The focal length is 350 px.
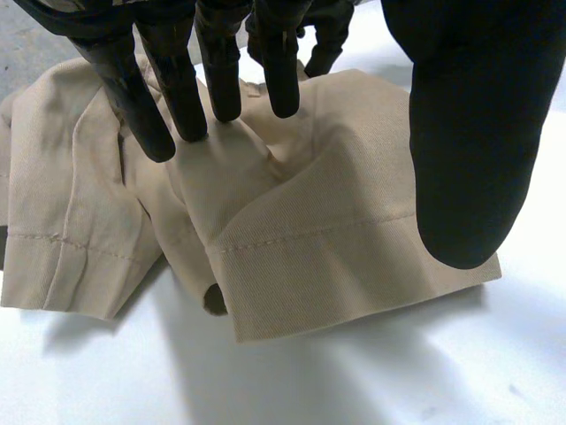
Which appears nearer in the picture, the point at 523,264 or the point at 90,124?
the point at 523,264

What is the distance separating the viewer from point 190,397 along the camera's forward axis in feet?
0.476

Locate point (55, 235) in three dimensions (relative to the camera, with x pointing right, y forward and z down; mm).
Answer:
(-110, 166, 10)

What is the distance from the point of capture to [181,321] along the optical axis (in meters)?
0.175

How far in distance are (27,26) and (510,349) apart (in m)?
0.794

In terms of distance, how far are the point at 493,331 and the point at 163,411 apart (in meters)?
0.139

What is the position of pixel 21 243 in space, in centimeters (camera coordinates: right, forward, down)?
(-12.1, 15.9, 1.3)

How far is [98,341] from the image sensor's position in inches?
7.04

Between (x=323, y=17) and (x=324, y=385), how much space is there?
29.3cm

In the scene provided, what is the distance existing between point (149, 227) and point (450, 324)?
163 mm

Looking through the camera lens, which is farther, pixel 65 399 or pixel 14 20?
pixel 14 20

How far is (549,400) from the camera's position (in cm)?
11.7

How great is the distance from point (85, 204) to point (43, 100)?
0.187 ft

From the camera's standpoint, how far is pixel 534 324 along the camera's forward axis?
137 mm

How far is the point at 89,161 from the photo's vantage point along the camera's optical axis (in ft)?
0.617

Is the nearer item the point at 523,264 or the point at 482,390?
the point at 482,390

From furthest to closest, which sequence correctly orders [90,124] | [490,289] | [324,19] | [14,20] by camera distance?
1. [14,20]
2. [324,19]
3. [90,124]
4. [490,289]

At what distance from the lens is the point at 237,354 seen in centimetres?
15.6

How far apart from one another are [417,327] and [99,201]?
16.9 centimetres

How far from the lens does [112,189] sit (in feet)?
0.640

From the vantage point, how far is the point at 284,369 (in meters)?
0.145

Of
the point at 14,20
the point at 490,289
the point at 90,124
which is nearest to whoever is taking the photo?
the point at 490,289

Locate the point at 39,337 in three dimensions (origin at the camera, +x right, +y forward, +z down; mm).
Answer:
(-136, 191, 68)
